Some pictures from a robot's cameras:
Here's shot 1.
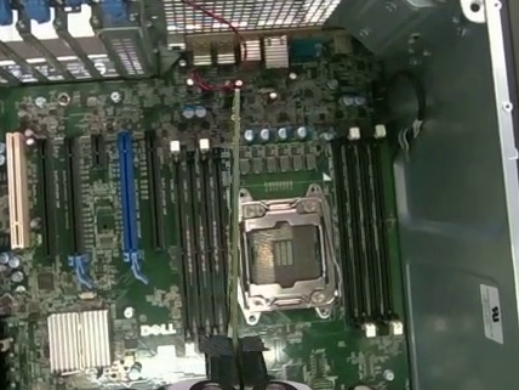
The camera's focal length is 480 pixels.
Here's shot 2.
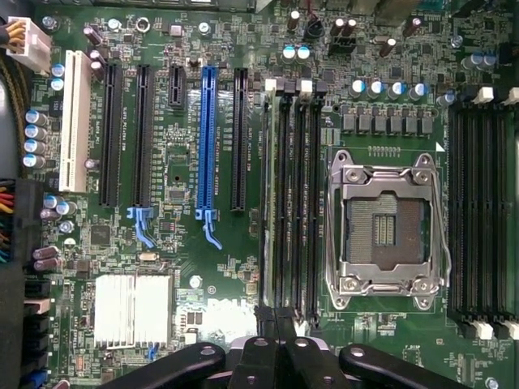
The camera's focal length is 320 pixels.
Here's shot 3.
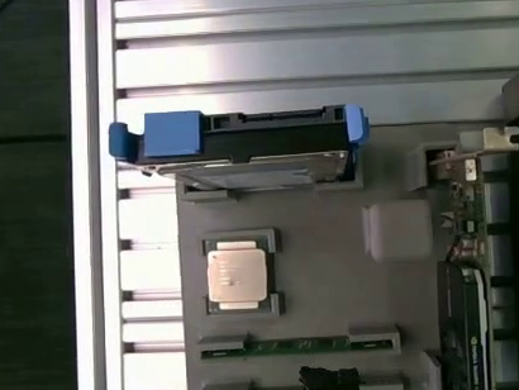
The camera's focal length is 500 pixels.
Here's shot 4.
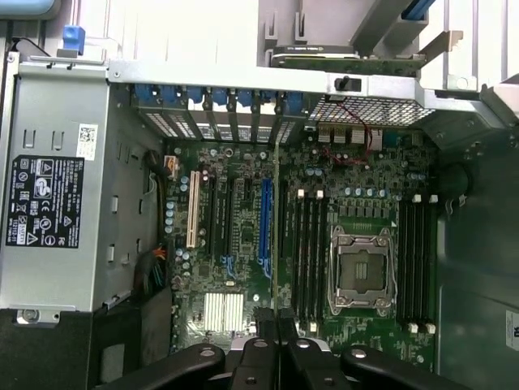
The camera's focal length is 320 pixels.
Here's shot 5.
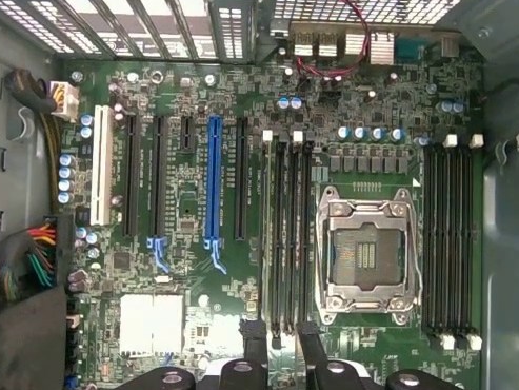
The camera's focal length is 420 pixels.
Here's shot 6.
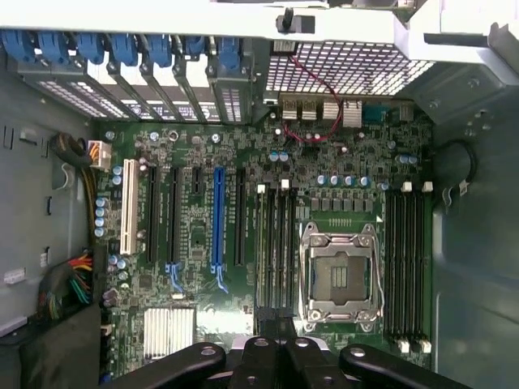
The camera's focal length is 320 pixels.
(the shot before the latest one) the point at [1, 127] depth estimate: 9.7 in
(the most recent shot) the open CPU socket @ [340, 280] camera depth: 11.9 in
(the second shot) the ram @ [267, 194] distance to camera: 8.1 in
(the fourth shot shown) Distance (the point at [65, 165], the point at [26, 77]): 2.7 in
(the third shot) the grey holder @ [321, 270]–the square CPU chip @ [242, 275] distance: 2.3 in
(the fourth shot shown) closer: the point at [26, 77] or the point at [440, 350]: The point at [26, 77]
